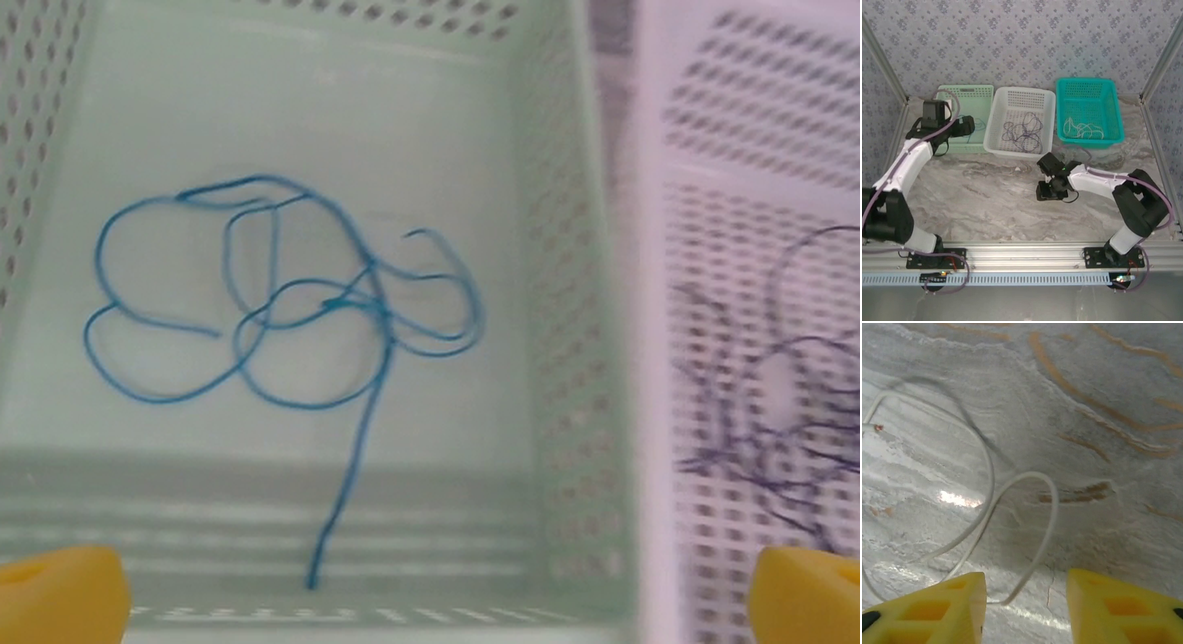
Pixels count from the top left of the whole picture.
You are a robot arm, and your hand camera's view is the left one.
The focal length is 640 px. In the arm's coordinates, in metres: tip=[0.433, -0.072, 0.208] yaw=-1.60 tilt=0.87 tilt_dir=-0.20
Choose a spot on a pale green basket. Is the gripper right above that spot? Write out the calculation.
Pale green basket: pixel (565, 278)
Spot straight below the gripper: (353, 604)
Offset right in the picture ≈ 0.088 m
Offset up in the picture ≈ 0.137 m
Picture right, in the arm's axes = (cos(yaw), sin(yaw)) = (cos(-1.60), sin(-1.60)) = (-0.029, -1.000)
Picture up, in the arm's axes = (-sin(yaw), cos(yaw)) = (1.000, -0.029)
Move = offset right × picture right + offset up × picture up = 0.088 × (-0.029, -1.000) + 0.137 × (1.000, -0.029) = (0.134, -0.092) m
Target = tip + move = (0.433, -0.072) + (0.134, -0.092) = (0.567, -0.164) m
Length of the move = √(0.134² + (-0.092)²) = 0.163 m
Lined up (within 0.02 m)? 0.163 ≥ 0.02, so no
